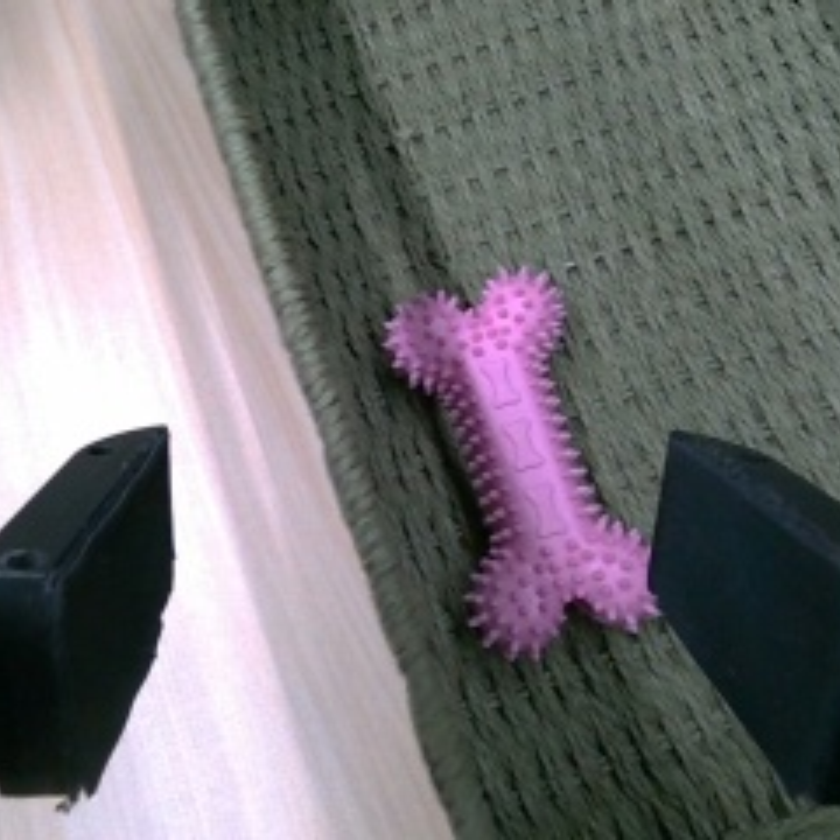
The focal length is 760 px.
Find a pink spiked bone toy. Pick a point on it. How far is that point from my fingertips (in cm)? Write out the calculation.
Where the fingertips would meet: at (398, 464), depth ≈ 11.2 cm
Pink spiked bone toy: at (470, 355), depth ≈ 23.7 cm
Forward = object depth - fingertip depth = 23.7 - 11.2 = 12.5 cm
Right of the fingertips ≈ 3.2 cm
Down from the fingertips ≈ -2.6 cm
Distance = √(forward² + right² + down²) = √(12.5² + 3.2² + (-2.6)²) = 13.2 cm
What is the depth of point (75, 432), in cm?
28.3
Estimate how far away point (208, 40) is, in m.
0.174
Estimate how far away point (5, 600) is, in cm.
6.8
